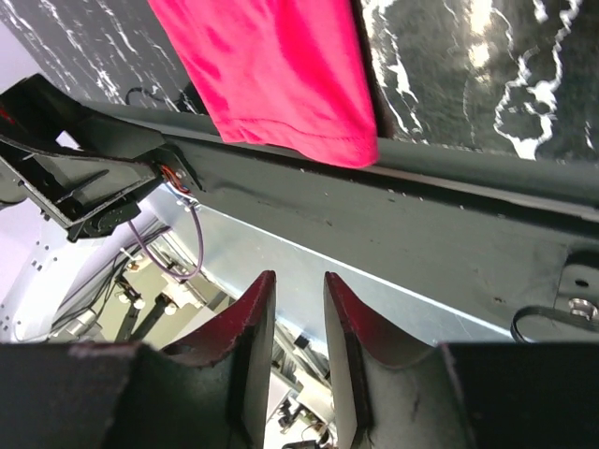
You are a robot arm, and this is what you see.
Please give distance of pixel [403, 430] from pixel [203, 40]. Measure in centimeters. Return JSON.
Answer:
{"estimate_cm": 27.7}
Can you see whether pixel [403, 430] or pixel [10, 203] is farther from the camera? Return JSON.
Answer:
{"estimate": "pixel [10, 203]"}
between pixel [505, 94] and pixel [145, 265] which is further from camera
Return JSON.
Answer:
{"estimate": "pixel [145, 265]"}
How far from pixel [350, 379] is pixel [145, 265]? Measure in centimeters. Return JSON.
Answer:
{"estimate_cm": 148.9}
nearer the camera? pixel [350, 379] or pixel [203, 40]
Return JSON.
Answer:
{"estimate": "pixel [350, 379]"}
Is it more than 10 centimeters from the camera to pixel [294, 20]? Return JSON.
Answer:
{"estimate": true}
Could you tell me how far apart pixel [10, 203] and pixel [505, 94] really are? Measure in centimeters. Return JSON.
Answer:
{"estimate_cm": 38.4}
